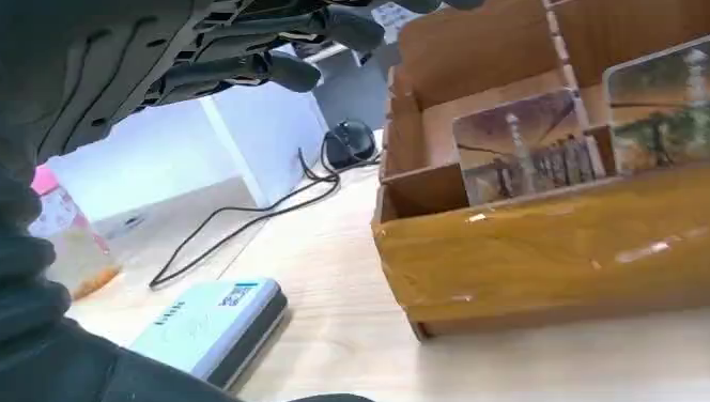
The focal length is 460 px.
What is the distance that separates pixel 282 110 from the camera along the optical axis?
0.550 meters

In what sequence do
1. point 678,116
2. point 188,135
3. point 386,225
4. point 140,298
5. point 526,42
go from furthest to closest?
1. point 188,135
2. point 140,298
3. point 526,42
4. point 386,225
5. point 678,116

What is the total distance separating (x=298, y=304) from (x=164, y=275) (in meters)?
0.211

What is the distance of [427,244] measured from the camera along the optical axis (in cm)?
20.0

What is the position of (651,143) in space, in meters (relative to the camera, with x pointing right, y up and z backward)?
(0.105, 0.020, -0.157)

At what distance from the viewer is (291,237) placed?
416 mm

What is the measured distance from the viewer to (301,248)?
0.390m

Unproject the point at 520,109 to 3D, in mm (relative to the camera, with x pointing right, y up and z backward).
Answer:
(71, 39, -195)

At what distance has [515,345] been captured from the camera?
0.206 meters

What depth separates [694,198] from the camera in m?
0.160

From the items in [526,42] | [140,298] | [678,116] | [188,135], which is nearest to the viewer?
[678,116]

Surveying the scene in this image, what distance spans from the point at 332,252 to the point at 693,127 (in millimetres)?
257

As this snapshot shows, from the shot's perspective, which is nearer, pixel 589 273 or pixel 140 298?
pixel 589 273

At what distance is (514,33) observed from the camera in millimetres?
284

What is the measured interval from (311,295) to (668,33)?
264 mm

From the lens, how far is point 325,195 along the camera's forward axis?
18.35 inches

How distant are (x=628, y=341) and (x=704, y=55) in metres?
0.114

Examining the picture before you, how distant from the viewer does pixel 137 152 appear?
2.437 ft

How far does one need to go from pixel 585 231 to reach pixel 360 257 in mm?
185

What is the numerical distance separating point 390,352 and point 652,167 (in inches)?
5.80

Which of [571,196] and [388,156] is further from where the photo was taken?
[388,156]

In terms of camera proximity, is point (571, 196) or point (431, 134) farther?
point (431, 134)

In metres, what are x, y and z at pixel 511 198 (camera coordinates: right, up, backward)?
(0.070, 0.001, -0.202)
